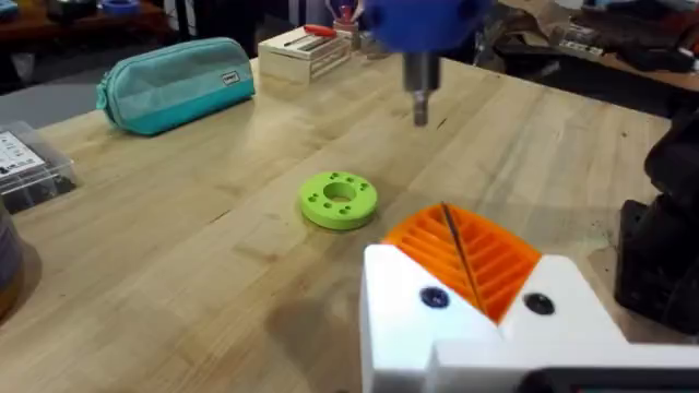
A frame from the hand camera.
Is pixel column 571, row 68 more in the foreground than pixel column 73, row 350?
no
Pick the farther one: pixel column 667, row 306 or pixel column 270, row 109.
pixel column 270, row 109
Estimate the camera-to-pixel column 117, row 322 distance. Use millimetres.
roughly 315 millimetres
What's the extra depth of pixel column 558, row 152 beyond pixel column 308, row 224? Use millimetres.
roughly 188 millimetres
